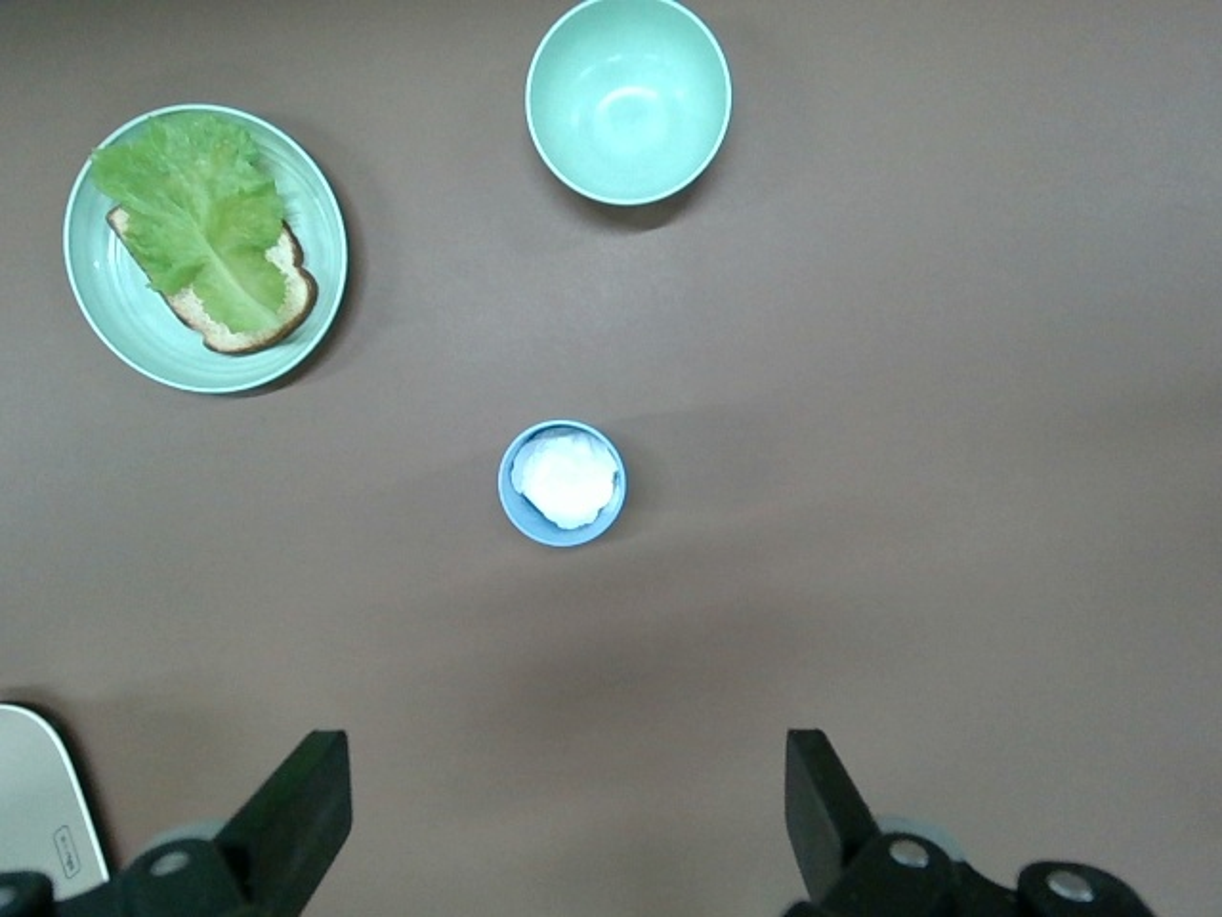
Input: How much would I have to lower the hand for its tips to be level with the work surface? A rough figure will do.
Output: 40 centimetres
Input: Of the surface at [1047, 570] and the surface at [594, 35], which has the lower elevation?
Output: the surface at [1047, 570]
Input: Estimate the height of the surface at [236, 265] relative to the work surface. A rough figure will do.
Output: 3 centimetres
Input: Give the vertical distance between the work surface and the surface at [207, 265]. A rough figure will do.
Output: 3 centimetres
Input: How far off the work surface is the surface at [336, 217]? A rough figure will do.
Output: 2 centimetres
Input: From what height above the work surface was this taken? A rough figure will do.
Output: 55 centimetres
